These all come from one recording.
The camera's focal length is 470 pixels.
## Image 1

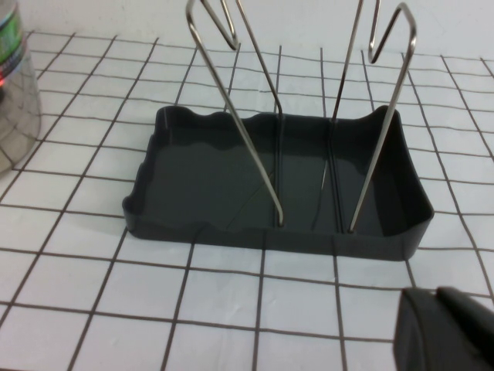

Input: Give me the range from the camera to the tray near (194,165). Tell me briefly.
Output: 376 mm from the camera.
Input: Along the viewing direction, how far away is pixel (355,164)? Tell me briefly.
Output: I'd estimate 389 mm.
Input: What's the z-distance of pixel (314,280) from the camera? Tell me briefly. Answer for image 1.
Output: Approximately 293 mm.
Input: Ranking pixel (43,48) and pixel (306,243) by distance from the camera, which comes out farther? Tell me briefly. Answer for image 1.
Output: Pixel (43,48) is the farther one.
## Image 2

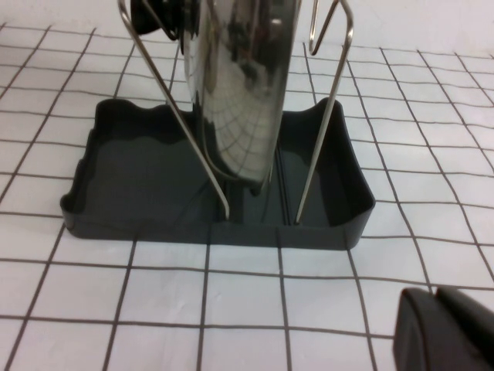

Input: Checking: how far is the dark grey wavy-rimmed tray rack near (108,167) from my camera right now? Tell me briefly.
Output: 356 mm or so.
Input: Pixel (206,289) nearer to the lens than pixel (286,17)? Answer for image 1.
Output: yes
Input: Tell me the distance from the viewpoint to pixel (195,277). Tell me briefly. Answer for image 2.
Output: It's 283 mm away.
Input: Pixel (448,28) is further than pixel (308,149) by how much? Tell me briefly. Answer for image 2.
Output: By about 143 mm.
